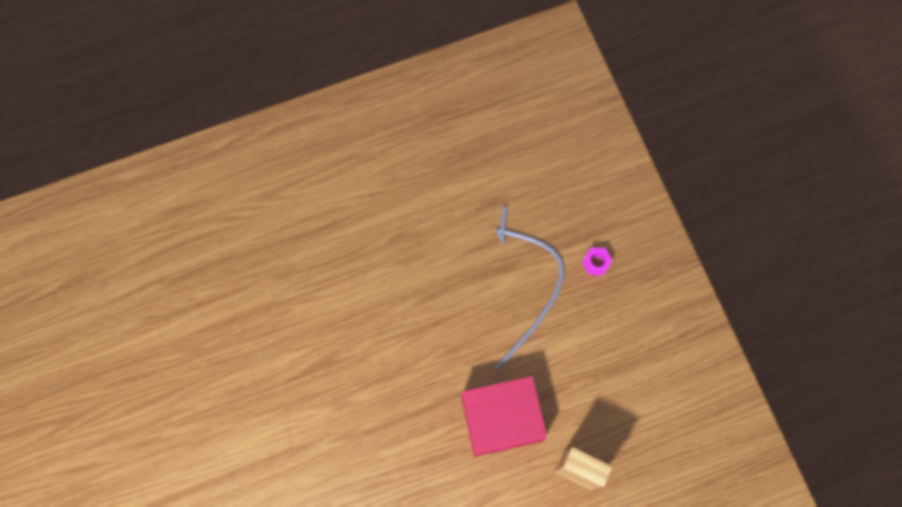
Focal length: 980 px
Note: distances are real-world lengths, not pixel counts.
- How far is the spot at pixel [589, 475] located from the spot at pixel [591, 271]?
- ~22.6 centimeters.
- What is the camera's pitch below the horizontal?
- ~74 degrees.
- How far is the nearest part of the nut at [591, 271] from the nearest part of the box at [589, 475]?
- ~19.0 centimeters.
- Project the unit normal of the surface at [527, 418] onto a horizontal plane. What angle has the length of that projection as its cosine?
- ~90 degrees.
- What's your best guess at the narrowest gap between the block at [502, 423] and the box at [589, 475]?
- ~2.3 centimeters.
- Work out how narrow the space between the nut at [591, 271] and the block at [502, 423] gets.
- ~13.4 centimeters.
